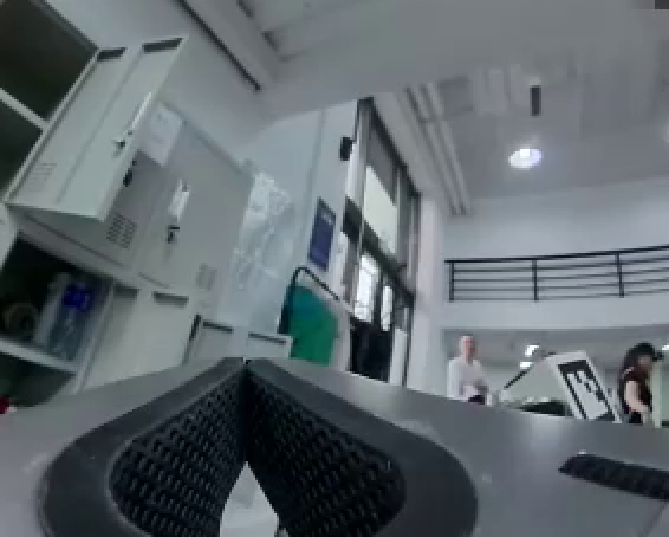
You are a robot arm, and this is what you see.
What distance is the surface at column 197, row 102 from the camera at?
A) 2.88 m
B) 1.42 m
Answer:
B)
Work out how far the surface at column 197, row 102 is from the surface at column 53, row 206.
A) 1.19 m
B) 2.60 m
Answer:
A)
Quick one: depth of the surface at column 131, row 266?
A) 1.47 m
B) 0.72 m
Answer:
B)
For the surface at column 542, row 287 and the surface at column 341, row 481, whose distance to the camera is larger?
A) the surface at column 341, row 481
B) the surface at column 542, row 287
Answer:
B)
Give me the depth of the surface at column 53, row 206.
A) 2.00 m
B) 0.94 m
C) 0.44 m
Answer:
C)
